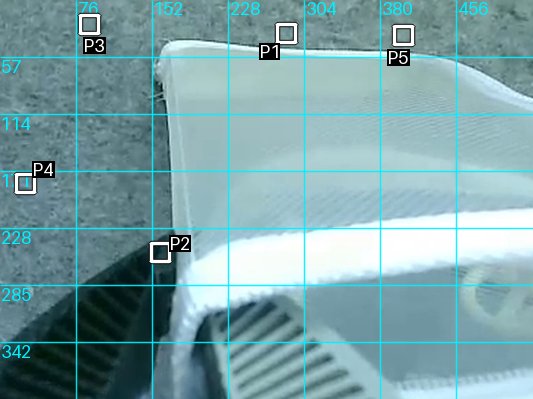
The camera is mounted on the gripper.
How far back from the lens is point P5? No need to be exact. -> 30 centimeters
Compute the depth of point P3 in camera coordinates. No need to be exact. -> 28 centimeters
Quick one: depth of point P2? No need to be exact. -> 13 centimeters
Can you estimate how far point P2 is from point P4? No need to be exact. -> 18 centimeters
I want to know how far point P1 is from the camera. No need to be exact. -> 30 centimeters
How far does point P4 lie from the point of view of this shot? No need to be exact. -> 28 centimeters
